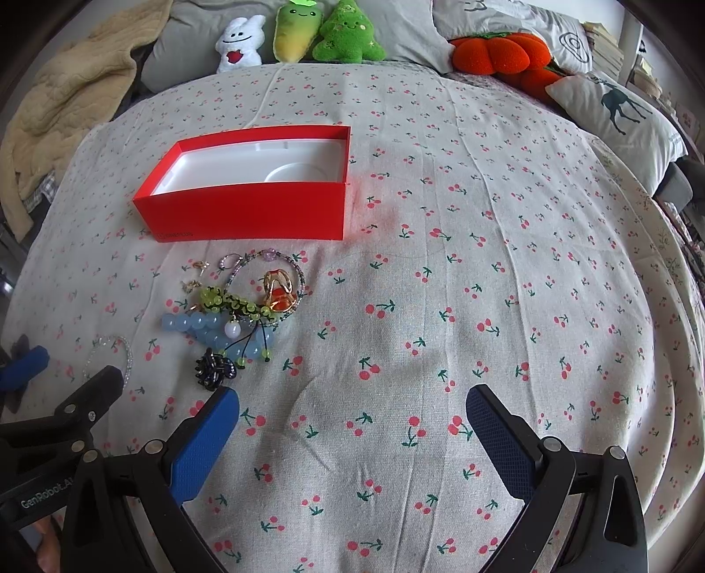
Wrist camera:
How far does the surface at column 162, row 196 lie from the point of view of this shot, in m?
I'd estimate 0.16 meters.
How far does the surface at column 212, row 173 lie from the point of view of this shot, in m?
I'd estimate 0.20 meters.
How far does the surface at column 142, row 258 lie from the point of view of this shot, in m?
I'd estimate 0.19 meters.
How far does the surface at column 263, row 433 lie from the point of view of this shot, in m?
I'd estimate 0.14 meters.
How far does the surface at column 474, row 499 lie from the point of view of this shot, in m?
I'd estimate 0.12 meters.
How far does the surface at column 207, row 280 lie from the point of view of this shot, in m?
I'd estimate 0.19 meters.
